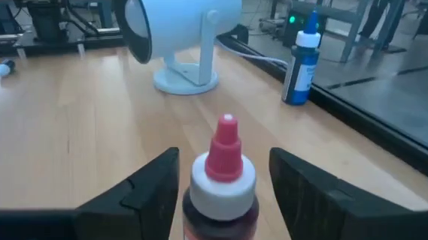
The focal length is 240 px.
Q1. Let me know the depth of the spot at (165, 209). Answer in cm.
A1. 7.9

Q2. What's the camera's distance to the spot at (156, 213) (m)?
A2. 0.070

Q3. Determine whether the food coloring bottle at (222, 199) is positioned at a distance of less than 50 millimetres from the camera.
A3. No

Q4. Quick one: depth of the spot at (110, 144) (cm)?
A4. 25.3

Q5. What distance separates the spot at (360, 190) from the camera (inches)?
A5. 2.7

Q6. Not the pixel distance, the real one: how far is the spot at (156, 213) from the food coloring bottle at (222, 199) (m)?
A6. 0.024

